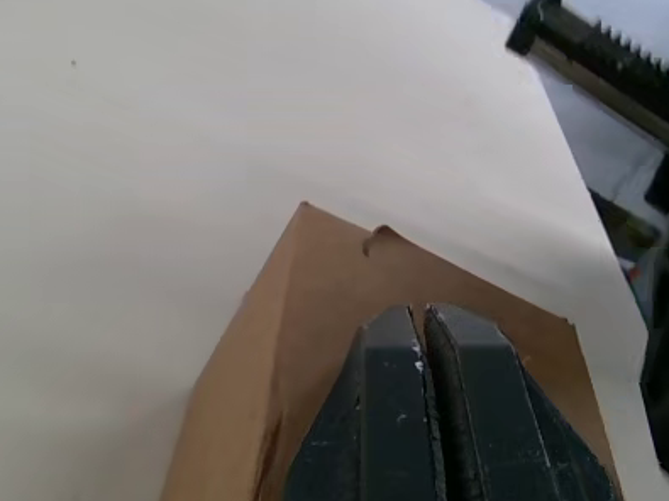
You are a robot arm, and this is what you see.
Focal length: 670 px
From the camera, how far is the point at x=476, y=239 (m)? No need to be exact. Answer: 0.27
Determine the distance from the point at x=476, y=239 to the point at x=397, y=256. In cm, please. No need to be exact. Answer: 15
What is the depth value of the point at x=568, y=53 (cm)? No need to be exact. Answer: 14
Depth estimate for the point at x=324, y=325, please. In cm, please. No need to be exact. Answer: 10
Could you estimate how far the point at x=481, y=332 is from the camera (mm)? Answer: 80
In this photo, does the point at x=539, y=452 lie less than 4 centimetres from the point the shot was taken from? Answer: nope
